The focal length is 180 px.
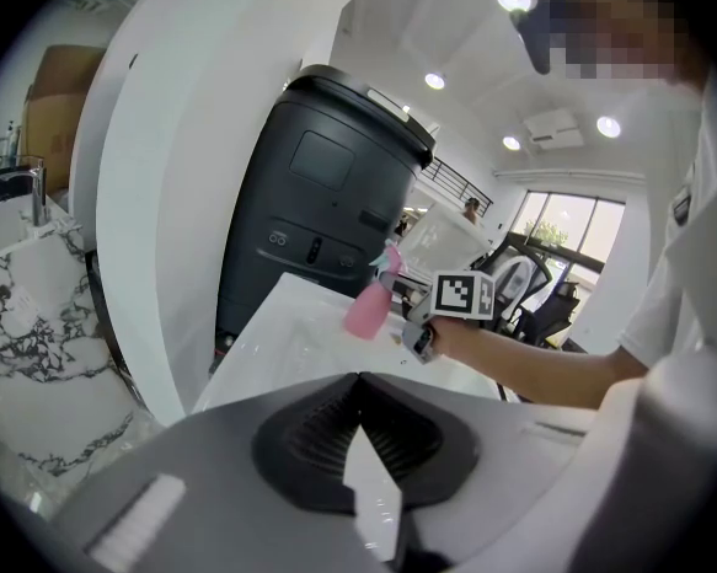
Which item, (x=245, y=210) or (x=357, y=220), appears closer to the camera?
(x=245, y=210)

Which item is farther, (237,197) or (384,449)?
(237,197)

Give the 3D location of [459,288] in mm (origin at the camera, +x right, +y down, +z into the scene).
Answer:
(136, 3, 234)

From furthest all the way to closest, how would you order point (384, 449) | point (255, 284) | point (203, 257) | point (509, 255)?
point (509, 255) > point (255, 284) > point (203, 257) > point (384, 449)

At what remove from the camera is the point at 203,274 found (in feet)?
1.220

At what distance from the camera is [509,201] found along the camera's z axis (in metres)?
5.093

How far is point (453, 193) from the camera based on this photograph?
18.217 ft

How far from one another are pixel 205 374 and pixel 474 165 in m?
7.604

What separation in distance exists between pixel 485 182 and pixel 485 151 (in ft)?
3.521

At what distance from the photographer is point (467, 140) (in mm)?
4423

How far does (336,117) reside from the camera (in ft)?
1.285

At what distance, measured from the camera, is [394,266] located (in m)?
0.361

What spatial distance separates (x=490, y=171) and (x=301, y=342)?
7802 millimetres

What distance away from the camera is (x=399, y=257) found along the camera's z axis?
361 millimetres

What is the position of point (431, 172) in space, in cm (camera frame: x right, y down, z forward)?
(234.3, -365.0, 519.6)

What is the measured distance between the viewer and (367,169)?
0.487 meters

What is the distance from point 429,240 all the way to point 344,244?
1.320 feet

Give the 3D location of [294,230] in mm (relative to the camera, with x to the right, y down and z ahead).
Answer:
(-184, -162, 506)

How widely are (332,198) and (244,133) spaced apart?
0.279 metres

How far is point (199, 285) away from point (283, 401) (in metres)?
0.468

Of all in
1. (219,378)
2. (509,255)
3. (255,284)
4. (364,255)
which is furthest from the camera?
(509,255)

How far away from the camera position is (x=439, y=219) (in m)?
0.686

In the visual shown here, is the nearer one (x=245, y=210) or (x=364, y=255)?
(x=245, y=210)
